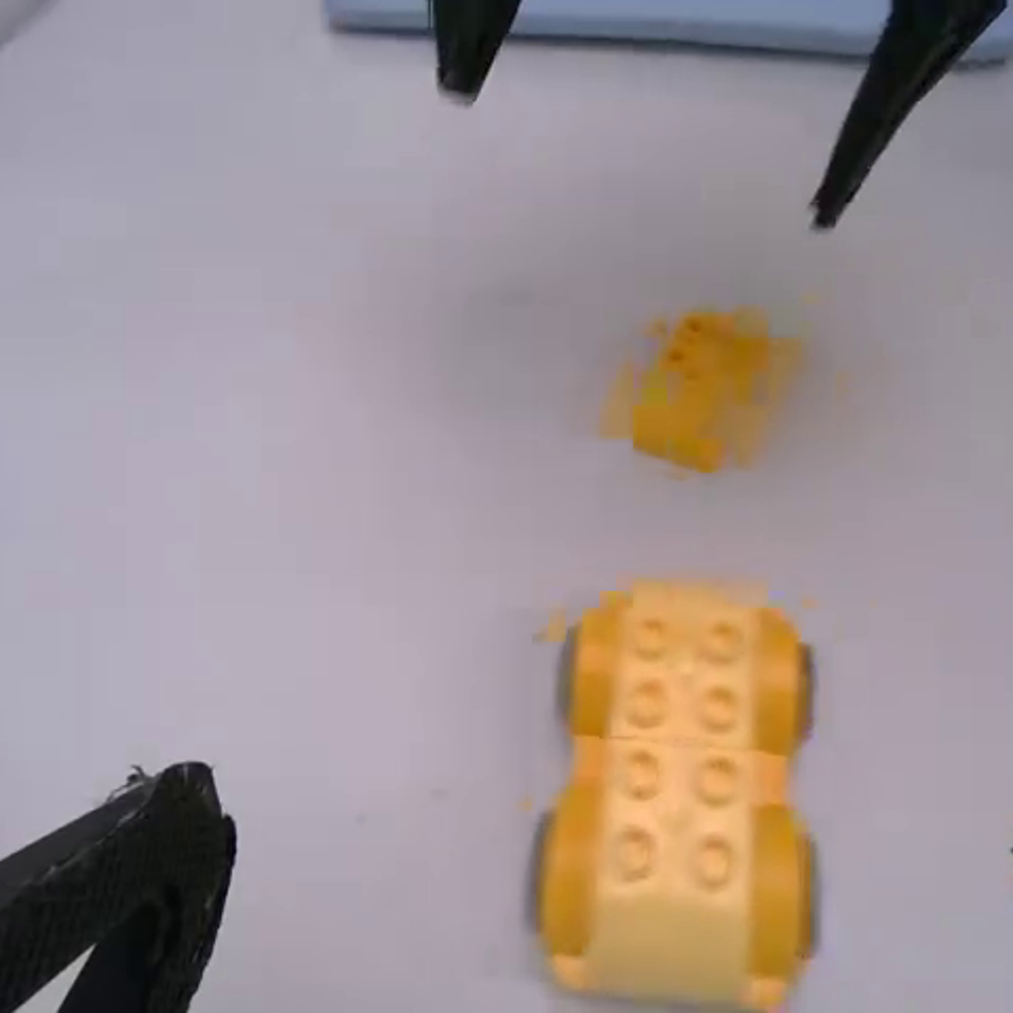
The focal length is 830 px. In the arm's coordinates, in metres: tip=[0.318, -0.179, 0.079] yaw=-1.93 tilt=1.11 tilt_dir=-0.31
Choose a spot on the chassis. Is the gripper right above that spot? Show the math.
Chassis: pixel (682, 813)
Spot straight below the gripper: (664, 945)
Error right in the picture ≈ 0.005 m
Error up in the picture ≈ 0.023 m
Picture right, in the arm's axes = (cos(yaw), sin(yaw)) = (cos(-1.93), sin(-1.93)) = (-0.352, -0.936)
Picture up, in the arm's axes = (-sin(yaw), cos(yaw)) = (0.936, -0.352)
Move = error right × picture right + error up × picture up = 0.005 × (-0.352, -0.936) + 0.023 × (0.936, -0.352) = (0.020, -0.013) m
Goal = tip + move = (0.318, -0.179) + (0.020, -0.013) = (0.338, -0.192) m
Distance to move = √(0.020² + (-0.013)²) = 0.024 m
Lined up (within 0.02 m)? 0.024 ≥ 0.02, so no
